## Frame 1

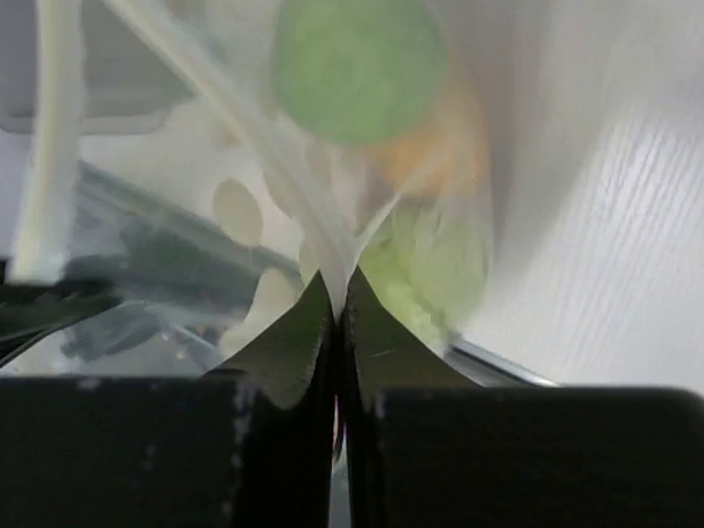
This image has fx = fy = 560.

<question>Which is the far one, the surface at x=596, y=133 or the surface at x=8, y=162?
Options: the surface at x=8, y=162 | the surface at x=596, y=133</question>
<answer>the surface at x=8, y=162</answer>
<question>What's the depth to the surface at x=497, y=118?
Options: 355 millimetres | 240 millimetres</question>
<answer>355 millimetres</answer>
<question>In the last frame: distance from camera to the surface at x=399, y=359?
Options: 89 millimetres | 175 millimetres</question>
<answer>89 millimetres</answer>
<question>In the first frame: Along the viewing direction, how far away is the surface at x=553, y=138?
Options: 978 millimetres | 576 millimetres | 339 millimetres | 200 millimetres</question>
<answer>339 millimetres</answer>
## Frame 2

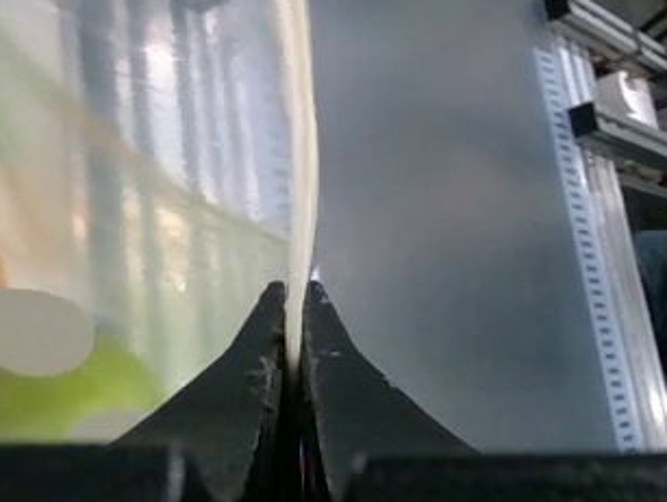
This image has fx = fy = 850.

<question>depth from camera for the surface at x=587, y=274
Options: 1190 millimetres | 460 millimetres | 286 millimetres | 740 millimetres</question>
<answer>740 millimetres</answer>
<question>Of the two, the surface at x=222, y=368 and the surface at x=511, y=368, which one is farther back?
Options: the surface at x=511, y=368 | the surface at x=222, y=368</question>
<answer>the surface at x=511, y=368</answer>
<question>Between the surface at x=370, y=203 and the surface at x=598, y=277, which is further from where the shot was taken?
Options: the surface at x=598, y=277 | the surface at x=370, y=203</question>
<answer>the surface at x=598, y=277</answer>
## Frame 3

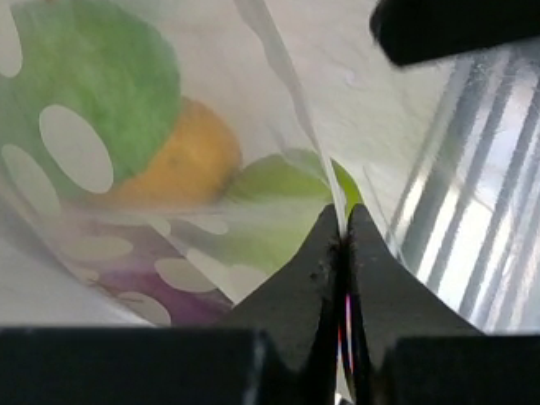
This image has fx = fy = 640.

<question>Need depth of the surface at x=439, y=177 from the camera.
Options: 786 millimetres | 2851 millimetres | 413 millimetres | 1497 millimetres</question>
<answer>413 millimetres</answer>
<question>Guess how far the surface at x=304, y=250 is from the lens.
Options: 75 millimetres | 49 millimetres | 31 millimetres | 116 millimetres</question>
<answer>116 millimetres</answer>
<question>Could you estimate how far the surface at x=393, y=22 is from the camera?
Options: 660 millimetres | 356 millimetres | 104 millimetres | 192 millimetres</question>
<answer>104 millimetres</answer>
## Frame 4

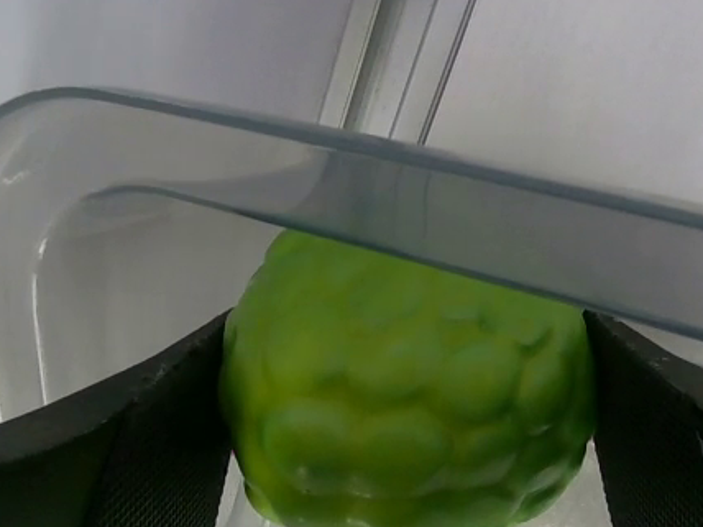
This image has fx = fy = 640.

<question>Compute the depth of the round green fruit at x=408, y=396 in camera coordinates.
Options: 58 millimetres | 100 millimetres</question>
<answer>100 millimetres</answer>
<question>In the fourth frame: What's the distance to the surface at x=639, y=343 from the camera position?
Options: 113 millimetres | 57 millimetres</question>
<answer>113 millimetres</answer>
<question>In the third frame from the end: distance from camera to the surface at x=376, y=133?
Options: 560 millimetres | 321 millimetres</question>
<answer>560 millimetres</answer>
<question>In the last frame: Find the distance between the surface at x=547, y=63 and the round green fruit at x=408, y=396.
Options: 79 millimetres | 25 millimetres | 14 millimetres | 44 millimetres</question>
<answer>79 millimetres</answer>
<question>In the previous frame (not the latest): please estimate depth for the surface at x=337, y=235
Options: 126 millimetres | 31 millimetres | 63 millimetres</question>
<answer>126 millimetres</answer>
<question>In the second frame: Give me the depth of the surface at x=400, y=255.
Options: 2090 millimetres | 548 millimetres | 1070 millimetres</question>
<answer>548 millimetres</answer>
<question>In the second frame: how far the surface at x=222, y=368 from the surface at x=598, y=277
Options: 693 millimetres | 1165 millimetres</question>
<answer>693 millimetres</answer>
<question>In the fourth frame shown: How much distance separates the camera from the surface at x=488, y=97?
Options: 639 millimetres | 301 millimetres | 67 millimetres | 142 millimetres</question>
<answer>142 millimetres</answer>
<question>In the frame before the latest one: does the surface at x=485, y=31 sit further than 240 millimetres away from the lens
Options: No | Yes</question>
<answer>No</answer>
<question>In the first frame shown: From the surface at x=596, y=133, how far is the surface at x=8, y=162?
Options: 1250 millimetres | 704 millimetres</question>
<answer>704 millimetres</answer>
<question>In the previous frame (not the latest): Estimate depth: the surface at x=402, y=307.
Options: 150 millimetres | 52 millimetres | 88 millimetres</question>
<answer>88 millimetres</answer>
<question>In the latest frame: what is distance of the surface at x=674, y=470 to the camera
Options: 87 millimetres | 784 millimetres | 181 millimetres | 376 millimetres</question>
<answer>87 millimetres</answer>
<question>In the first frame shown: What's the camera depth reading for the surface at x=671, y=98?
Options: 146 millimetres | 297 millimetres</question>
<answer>297 millimetres</answer>
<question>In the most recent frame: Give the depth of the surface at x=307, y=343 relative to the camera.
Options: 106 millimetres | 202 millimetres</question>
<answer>106 millimetres</answer>
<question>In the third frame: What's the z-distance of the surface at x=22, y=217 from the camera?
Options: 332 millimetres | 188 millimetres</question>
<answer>332 millimetres</answer>
